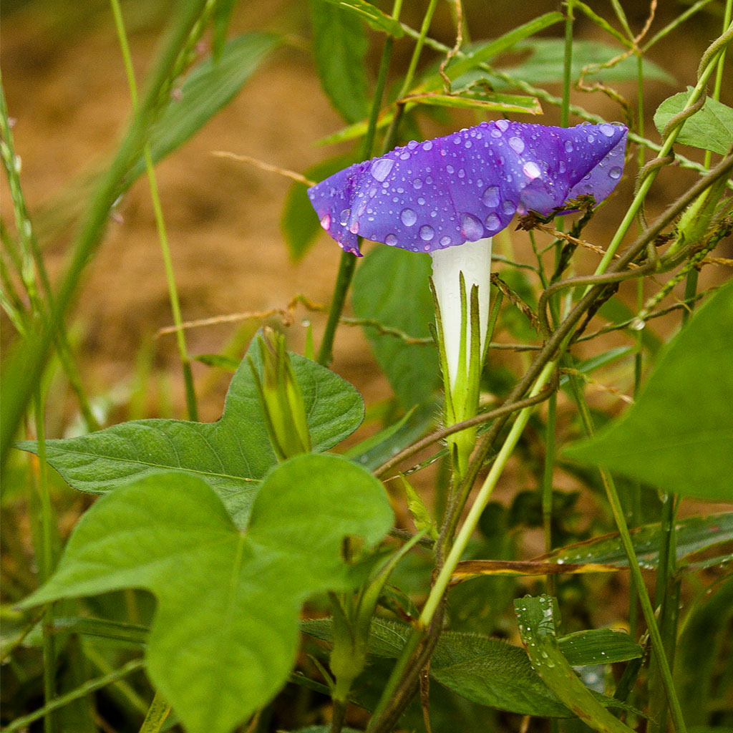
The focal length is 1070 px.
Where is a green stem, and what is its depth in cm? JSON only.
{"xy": [482, 502], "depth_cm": 13.7}
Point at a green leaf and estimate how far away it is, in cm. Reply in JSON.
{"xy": [209, 444], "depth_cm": 14.9}
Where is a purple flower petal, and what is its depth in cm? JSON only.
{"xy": [468, 183], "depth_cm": 14.1}
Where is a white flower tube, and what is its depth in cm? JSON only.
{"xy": [452, 298], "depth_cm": 15.4}
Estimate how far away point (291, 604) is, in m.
0.113
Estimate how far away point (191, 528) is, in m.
0.121
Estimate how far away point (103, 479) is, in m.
0.143
